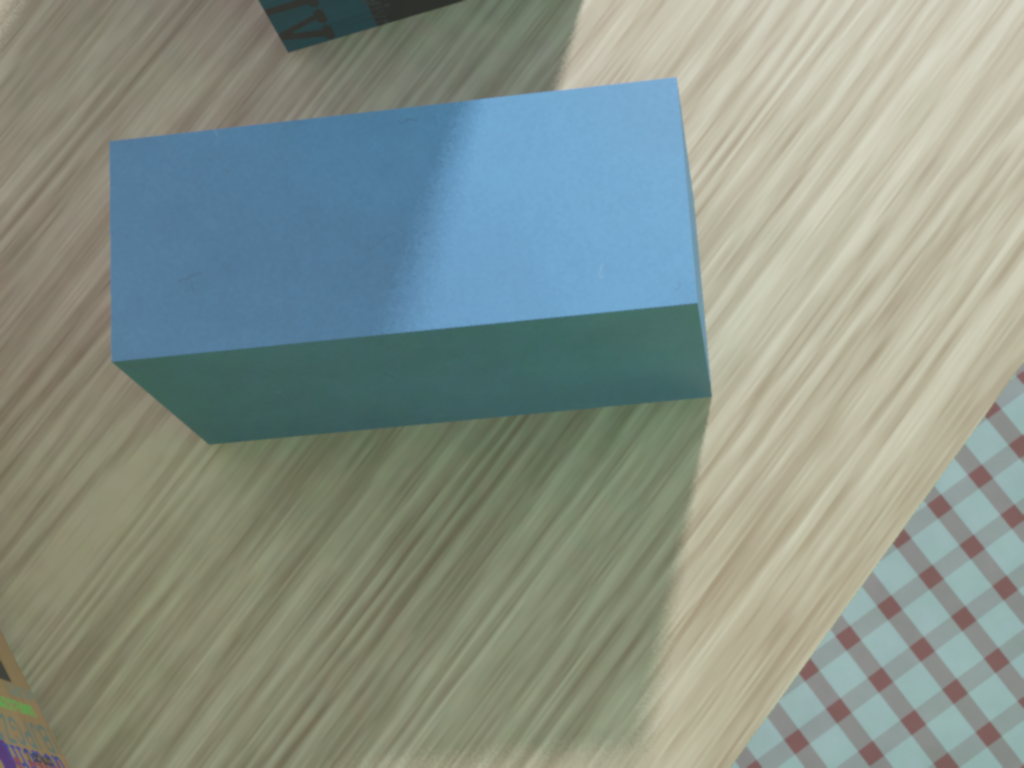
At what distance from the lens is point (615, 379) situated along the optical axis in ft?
1.147

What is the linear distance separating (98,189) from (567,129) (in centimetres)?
11.3

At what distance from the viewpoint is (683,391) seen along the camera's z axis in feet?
1.180

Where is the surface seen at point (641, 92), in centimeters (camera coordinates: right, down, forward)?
(2.0, -4.6, 32.2)

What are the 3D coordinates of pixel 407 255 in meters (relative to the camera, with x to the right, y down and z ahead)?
(-0.016, -0.020, 0.320)

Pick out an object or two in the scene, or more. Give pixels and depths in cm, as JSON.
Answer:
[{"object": "block", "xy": [411, 264], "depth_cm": 31.9}]

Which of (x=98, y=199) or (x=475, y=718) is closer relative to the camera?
(x=475, y=718)

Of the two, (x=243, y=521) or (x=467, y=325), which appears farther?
(x=243, y=521)

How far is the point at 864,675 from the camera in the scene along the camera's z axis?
1.105 metres

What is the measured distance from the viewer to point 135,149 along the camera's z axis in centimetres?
33.1

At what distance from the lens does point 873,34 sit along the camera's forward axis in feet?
1.243

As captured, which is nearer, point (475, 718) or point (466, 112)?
point (466, 112)

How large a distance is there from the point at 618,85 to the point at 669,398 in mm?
66

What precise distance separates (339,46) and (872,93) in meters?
0.102

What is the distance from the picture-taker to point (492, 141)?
1.059 ft

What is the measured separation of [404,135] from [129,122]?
9.1 cm

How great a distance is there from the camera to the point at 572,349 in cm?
33.1

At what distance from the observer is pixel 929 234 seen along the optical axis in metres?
0.367
